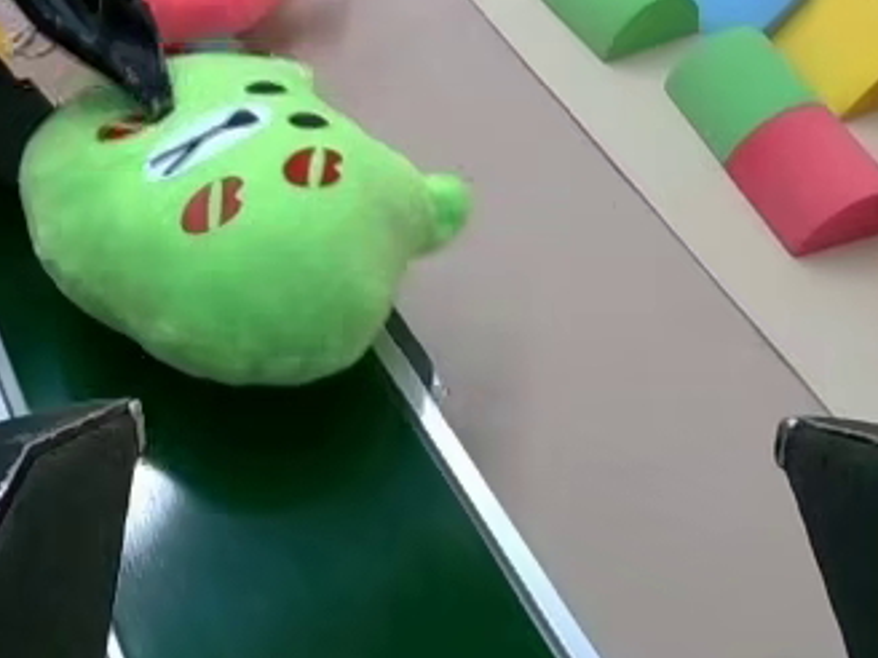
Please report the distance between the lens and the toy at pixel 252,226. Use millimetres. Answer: Roughly 234 millimetres.
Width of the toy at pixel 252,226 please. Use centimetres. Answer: Roughly 10 centimetres.
